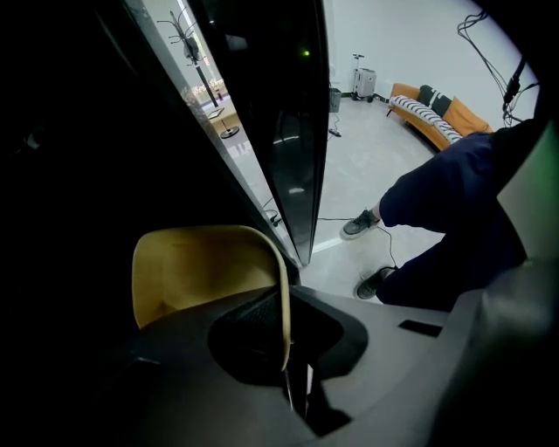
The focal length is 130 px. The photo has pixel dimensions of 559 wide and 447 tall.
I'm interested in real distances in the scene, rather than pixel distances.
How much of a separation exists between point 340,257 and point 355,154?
93.5 centimetres

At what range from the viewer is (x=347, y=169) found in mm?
979

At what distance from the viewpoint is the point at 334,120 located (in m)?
1.308

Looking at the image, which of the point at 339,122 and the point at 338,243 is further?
the point at 339,122

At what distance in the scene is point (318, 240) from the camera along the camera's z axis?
2.649 feet

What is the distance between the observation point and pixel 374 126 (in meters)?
1.193

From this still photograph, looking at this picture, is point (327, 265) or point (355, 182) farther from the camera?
point (355, 182)

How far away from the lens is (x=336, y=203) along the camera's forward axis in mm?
877

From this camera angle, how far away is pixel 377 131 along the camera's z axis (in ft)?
3.759

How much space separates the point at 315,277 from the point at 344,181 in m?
0.735

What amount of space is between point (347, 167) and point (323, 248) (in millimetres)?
717

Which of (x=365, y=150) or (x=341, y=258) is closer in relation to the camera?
(x=341, y=258)

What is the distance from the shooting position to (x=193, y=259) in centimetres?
15.1

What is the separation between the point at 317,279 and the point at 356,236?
0.365m

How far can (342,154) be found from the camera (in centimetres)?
105.2

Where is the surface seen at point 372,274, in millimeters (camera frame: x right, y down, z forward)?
(560, 325, 678)

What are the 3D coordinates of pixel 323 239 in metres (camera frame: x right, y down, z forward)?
(0.271, 0.114, 0.803)

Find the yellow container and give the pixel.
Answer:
(204, 271)
